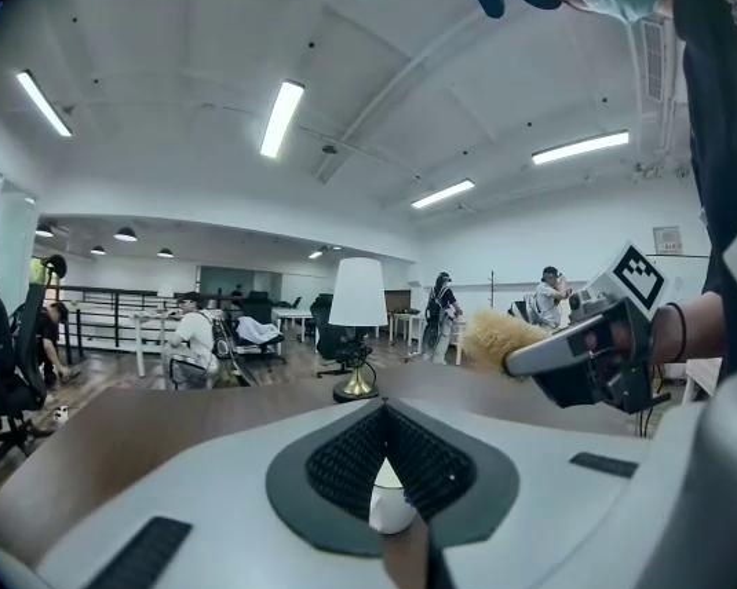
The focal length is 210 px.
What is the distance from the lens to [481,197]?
361.7 cm

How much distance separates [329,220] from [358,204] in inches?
32.37

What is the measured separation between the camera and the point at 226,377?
1.948 metres

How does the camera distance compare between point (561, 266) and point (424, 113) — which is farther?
point (561, 266)

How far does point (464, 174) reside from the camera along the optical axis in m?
3.272

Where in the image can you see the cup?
[390, 504]

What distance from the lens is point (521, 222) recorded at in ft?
10.644

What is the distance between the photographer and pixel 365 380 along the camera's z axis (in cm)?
62.1

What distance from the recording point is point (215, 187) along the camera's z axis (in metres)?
2.896

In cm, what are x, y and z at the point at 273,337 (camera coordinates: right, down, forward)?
(-136.9, 62.0, 282.9)

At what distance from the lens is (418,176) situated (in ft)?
11.384

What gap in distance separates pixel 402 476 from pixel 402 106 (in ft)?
10.927

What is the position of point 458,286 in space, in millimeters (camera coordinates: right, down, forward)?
(1985, -172, 4373)

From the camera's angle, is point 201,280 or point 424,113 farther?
point 201,280

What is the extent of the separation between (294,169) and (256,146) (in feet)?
2.721

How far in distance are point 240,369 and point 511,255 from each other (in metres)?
4.572

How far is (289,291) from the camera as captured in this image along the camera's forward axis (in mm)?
5070

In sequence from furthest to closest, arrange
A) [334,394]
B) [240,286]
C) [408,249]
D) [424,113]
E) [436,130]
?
[408,249] > [240,286] > [436,130] > [424,113] > [334,394]
